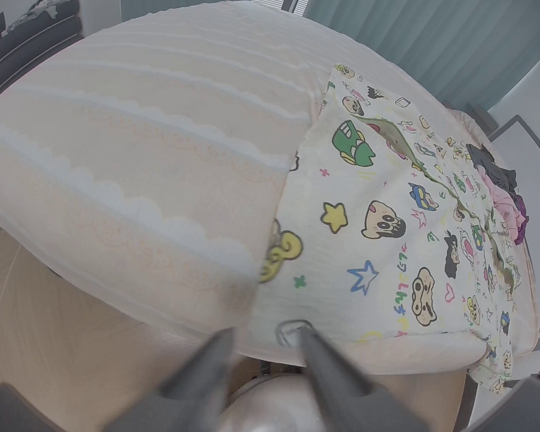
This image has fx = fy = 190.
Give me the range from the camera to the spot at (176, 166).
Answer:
approximately 118 mm
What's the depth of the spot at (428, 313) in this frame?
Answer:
approximately 122 mm
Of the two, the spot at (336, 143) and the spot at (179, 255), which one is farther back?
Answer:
the spot at (336, 143)
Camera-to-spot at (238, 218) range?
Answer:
approximately 113 mm
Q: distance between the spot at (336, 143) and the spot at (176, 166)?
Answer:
approximately 136 mm
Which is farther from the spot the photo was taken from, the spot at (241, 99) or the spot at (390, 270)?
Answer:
the spot at (241, 99)
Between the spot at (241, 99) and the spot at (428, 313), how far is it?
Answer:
approximately 266 mm
